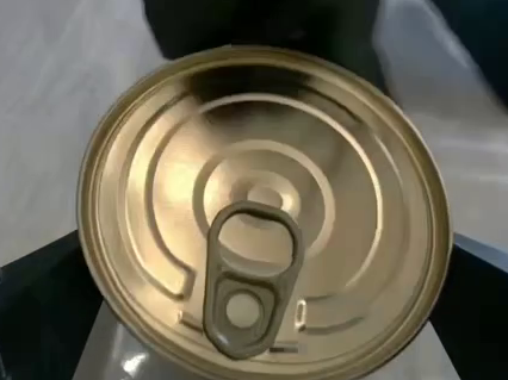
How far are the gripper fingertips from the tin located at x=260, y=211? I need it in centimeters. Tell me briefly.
approx 3.0 cm

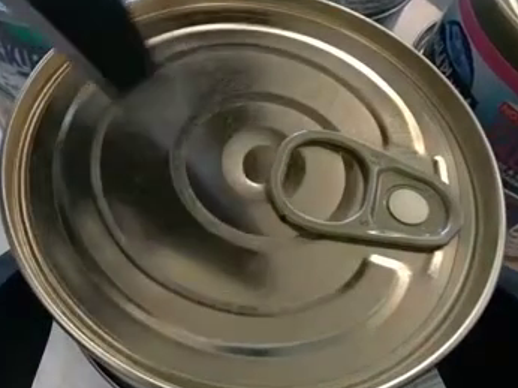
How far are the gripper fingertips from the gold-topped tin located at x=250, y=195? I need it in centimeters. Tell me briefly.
approx 3.4 cm

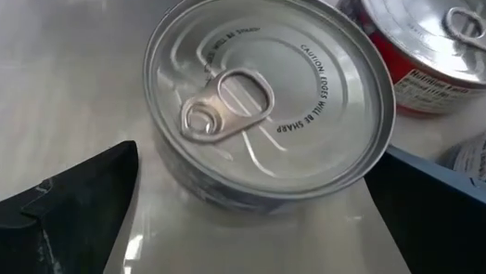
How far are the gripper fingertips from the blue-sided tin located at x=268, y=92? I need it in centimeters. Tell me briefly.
approx 2.8 cm

